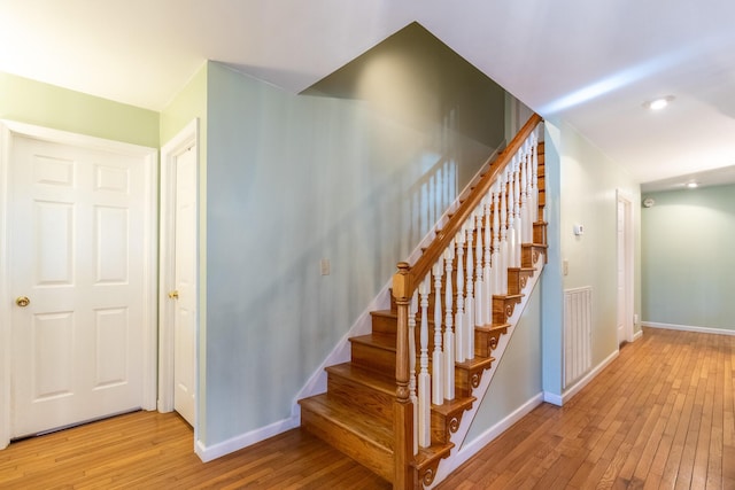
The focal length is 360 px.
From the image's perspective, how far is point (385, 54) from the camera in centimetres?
315

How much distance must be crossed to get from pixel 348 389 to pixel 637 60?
8.69 ft

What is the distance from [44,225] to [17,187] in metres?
0.27

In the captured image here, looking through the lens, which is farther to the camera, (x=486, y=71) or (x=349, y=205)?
(x=349, y=205)

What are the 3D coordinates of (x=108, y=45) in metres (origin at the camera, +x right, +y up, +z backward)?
(-1.40, 1.08, -1.93)

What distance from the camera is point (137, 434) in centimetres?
238

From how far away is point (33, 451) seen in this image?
2.17m

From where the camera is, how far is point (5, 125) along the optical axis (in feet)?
7.23

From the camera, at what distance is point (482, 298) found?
2316 millimetres

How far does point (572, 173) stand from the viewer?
3.10m

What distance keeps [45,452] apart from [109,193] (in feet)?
5.57

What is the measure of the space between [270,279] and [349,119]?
1.41 metres

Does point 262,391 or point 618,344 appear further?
point 618,344

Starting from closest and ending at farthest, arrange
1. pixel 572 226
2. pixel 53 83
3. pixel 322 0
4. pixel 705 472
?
pixel 322 0 < pixel 705 472 < pixel 53 83 < pixel 572 226

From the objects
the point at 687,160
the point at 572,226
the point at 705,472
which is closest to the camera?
the point at 705,472

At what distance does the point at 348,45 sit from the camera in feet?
6.35

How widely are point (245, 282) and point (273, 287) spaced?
7.8 inches

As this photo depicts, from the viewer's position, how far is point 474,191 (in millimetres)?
2336

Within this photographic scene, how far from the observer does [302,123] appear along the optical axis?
2.54 metres

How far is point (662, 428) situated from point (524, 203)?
1840 millimetres

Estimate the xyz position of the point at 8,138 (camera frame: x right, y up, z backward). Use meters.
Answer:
(-2.23, 0.66, -2.22)

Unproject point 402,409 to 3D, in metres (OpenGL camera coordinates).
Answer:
(0.17, -0.79, -1.73)

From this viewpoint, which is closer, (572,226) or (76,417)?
(76,417)
